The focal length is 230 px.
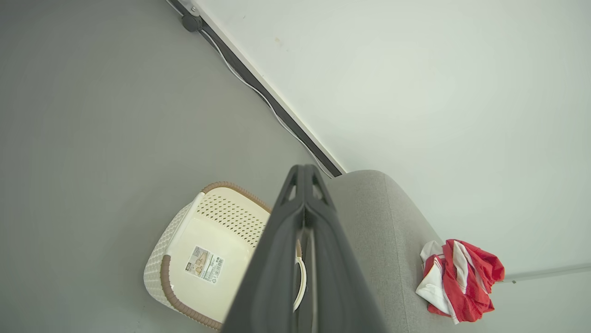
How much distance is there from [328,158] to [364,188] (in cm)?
34.3

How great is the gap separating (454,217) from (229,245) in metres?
1.120

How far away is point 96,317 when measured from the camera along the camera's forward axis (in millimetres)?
327

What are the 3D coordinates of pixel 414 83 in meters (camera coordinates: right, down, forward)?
(0.385, -0.246, 0.733)

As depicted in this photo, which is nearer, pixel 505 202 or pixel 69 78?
pixel 69 78

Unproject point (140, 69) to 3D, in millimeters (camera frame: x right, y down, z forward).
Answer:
(-392, -221, 543)

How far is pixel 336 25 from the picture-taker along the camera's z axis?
0.669m

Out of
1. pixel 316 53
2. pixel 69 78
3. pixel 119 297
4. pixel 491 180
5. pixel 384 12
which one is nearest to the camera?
pixel 119 297

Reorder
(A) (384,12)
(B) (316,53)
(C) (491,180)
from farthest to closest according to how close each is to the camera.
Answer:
(C) (491,180), (B) (316,53), (A) (384,12)

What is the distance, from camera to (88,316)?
1.052ft

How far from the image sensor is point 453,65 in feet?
2.189

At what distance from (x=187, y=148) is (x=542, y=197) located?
1378 mm

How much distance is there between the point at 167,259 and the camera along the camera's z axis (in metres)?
0.300

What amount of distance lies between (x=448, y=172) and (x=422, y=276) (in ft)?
1.909

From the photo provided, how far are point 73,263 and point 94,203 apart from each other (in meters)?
0.102

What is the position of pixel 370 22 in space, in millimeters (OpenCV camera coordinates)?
(214, -394, 645)

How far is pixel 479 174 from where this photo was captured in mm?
904

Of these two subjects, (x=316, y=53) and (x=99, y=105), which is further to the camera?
(x=316, y=53)

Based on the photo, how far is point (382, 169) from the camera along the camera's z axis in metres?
1.014

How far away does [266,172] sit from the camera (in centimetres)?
75.8

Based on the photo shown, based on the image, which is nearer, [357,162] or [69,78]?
[69,78]

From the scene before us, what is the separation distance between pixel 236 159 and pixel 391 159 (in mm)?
654

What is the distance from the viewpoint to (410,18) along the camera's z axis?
2.018ft
